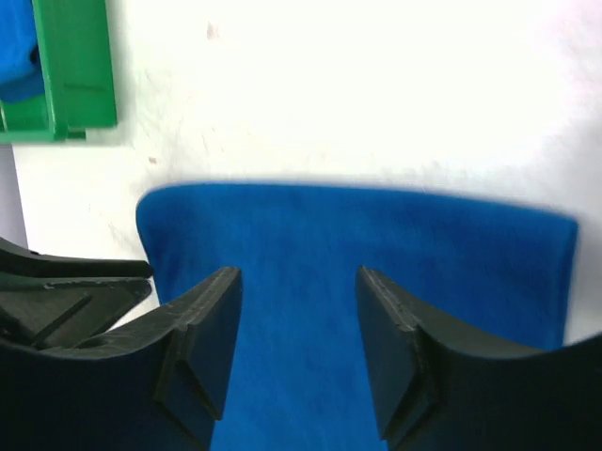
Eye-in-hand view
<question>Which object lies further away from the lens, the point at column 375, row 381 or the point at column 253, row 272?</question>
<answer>point at column 253, row 272</answer>
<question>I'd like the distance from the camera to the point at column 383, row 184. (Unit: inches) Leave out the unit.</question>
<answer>7.8</answer>
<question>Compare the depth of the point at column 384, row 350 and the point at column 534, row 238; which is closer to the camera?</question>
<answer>point at column 384, row 350</answer>
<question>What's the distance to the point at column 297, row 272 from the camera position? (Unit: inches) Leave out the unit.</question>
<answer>9.5</answer>
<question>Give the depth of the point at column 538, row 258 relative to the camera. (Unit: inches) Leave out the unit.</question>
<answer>6.1</answer>
